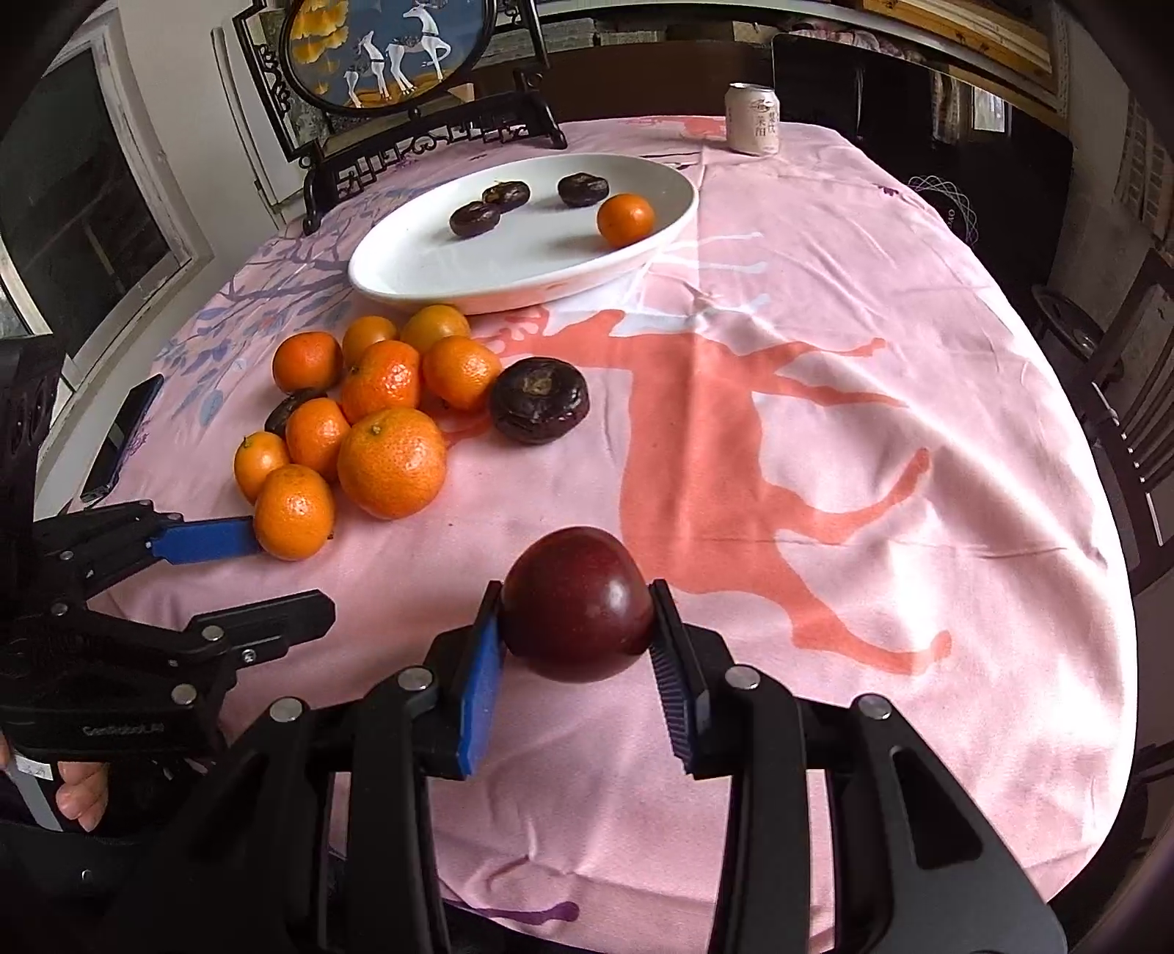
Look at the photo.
Sorting objects by depth in ascending order, with depth measured from the camera, which comes first, the small orange at pixel (462,369) or the smooth dark red fruit at pixel (577,604)?
The smooth dark red fruit.
If the photo were a map with north at the top, would the small orange at pixel (462,369) be south of the smooth dark red fruit at pixel (577,604)?
No.
